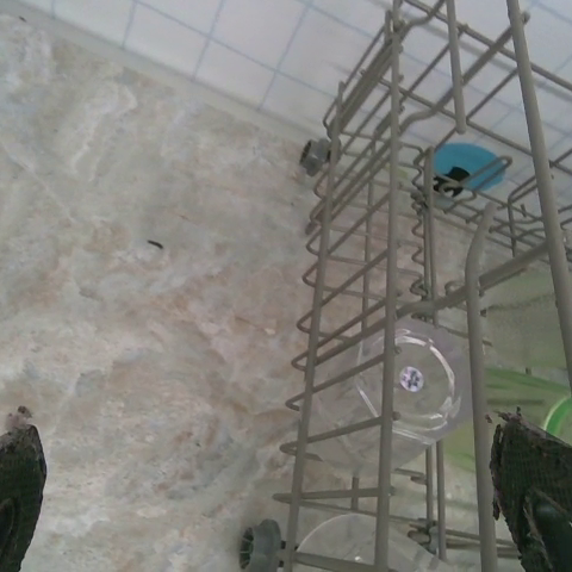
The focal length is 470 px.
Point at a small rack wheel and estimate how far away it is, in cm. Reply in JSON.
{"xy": [260, 541], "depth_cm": 27.5}
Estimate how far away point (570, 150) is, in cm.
46.8
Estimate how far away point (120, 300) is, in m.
0.34
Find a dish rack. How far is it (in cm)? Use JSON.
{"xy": [524, 223], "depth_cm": 52.4}
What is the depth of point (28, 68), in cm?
39.5
